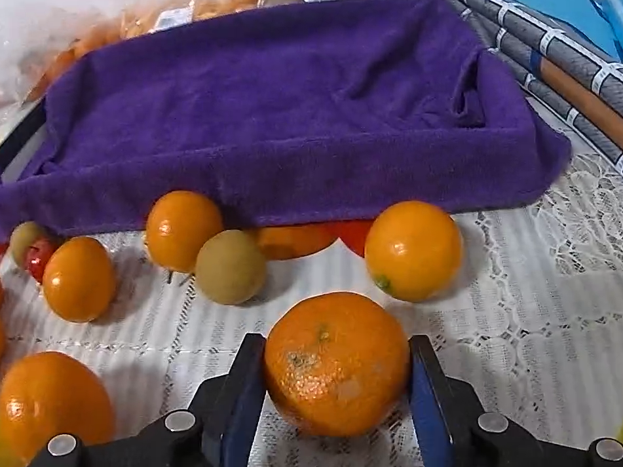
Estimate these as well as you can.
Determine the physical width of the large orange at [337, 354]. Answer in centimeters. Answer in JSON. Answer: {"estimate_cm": 3.8}
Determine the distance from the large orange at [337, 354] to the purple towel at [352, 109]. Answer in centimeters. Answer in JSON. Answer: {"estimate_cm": 15.5}
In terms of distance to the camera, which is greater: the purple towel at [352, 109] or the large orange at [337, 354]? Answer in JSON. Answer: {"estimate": "purple towel"}
